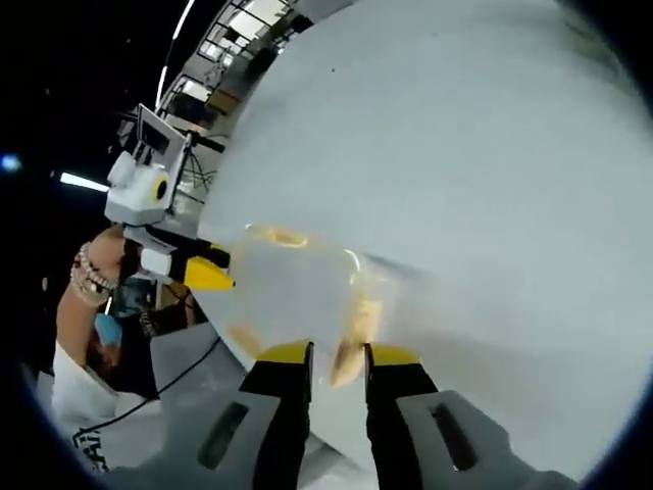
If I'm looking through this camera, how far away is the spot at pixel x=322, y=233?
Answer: 10.0 inches.
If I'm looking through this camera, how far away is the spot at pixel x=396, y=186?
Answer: 8.0 inches.
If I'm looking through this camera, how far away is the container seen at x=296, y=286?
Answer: 10.4 inches.
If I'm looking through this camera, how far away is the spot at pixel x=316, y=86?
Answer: 14.0 inches.
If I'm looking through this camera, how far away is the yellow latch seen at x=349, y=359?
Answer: 4.6 inches.
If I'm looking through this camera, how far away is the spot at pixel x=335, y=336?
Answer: 8.5 inches.
